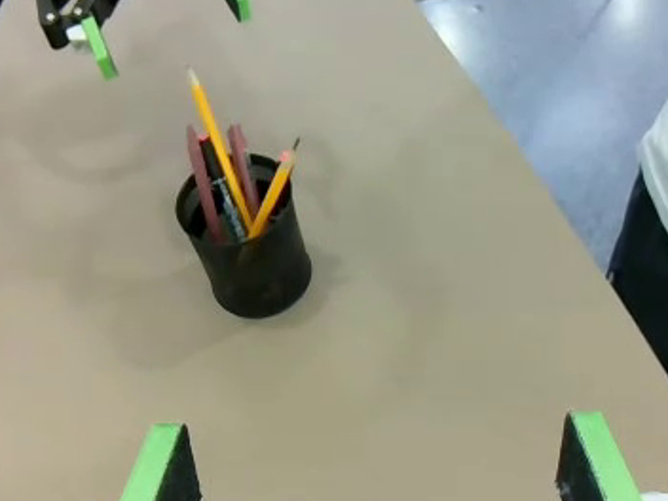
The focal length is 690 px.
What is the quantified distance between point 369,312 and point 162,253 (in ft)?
0.615

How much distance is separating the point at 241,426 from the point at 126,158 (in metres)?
0.307

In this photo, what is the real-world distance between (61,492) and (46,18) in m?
0.334

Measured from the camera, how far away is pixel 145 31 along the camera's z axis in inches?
30.57

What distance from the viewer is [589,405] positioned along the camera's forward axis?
1.498ft

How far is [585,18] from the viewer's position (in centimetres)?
218.2

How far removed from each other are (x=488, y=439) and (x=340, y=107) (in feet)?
1.150

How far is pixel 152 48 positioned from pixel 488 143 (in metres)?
0.401

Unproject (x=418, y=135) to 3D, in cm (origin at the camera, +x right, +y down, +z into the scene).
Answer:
(7.7, -10.5, 62.3)

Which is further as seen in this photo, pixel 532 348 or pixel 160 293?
pixel 160 293

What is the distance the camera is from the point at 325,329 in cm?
51.9

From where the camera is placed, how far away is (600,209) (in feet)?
5.599

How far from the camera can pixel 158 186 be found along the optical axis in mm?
624

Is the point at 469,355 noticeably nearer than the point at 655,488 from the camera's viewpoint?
No

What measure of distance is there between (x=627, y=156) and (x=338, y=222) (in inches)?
58.80

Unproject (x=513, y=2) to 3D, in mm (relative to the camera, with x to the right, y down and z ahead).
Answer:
(624, -870, 2263)

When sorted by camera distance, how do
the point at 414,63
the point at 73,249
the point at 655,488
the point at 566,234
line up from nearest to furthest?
the point at 655,488 → the point at 566,234 → the point at 73,249 → the point at 414,63

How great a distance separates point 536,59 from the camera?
2078 mm

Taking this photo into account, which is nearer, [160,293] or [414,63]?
[160,293]

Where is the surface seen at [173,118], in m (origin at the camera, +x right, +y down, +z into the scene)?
(-0.162, -0.132, 0.675)

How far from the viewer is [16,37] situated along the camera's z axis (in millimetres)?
815

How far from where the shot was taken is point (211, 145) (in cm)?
49.1

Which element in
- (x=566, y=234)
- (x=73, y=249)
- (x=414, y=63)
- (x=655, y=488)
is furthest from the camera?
(x=414, y=63)
